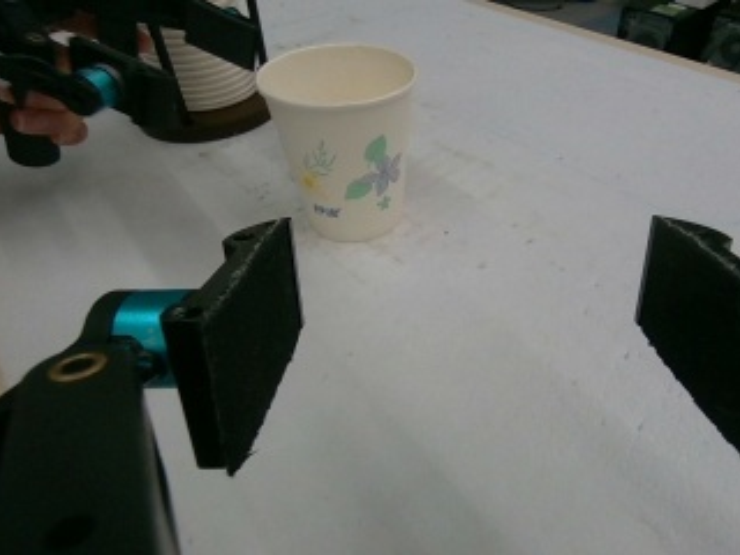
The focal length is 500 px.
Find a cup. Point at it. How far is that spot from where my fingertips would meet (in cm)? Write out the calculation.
Where the fingertips would meet: at (469, 306), depth ≈ 11.2 cm
Cup: at (336, 86), depth ≈ 25.9 cm
Ahead = object depth − fingertip depth = 25.9 − 11.2 = 14.7 cm
Right of the fingertips ≈ -5.7 cm
Down from the fingertips ≈ -10.5 cm
Total distance = √(ahead² + right² + down²) = √(14.7² + (-5.7)² + (-10.5)²) = 18.9 cm
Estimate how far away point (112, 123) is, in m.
0.367
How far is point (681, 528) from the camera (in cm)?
16.4
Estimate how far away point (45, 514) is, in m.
0.046
